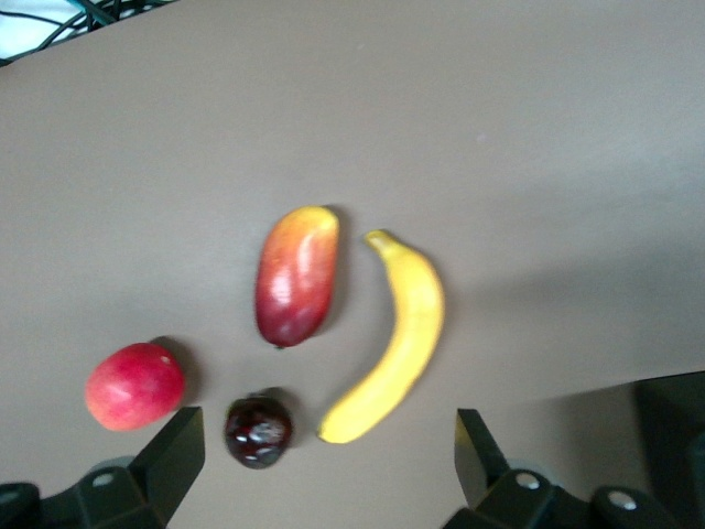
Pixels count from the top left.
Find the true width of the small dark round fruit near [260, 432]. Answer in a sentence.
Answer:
A gripper closing on the small dark round fruit near [260, 432] needs an opening of about 0.06 meters.
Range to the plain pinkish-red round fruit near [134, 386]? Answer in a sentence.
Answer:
The plain pinkish-red round fruit near [134, 386] sits 0.36 meters from the camera.
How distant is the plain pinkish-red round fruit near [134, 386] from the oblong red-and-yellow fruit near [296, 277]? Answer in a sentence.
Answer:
The vector from the oblong red-and-yellow fruit near [296, 277] to the plain pinkish-red round fruit near [134, 386] has a length of 0.17 meters.
